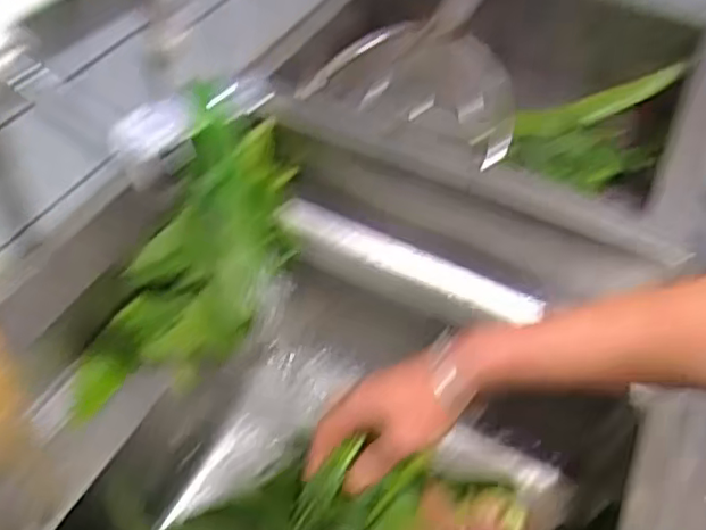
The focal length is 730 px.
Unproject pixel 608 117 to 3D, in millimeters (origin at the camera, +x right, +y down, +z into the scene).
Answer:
(358, -206, 1029)

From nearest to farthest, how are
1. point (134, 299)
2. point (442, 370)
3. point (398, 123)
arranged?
point (442, 370) < point (134, 299) < point (398, 123)

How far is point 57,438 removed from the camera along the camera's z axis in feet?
1.960

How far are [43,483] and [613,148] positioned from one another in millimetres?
856

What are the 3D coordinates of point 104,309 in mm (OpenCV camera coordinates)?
(-232, 42, 682)

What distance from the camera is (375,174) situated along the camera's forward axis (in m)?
0.779

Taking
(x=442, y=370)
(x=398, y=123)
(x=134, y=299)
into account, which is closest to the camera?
(x=442, y=370)

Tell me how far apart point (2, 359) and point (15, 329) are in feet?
0.928

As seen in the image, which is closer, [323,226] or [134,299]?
[134,299]

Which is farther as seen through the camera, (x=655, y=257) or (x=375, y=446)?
(x=655, y=257)

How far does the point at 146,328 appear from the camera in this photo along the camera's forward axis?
71.7 centimetres

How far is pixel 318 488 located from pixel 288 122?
0.420m

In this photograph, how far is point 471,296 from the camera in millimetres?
777

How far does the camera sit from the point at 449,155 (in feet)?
2.465

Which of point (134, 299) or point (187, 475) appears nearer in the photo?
point (134, 299)

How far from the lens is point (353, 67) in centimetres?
95.1

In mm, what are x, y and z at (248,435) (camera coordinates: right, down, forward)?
(-117, 190, 819)

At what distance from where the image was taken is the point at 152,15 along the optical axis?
63.3 centimetres

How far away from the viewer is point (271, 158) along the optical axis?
805mm

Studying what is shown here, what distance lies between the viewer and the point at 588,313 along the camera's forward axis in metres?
0.455

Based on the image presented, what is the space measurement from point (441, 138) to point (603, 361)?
0.355 metres

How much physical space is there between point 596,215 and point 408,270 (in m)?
0.199
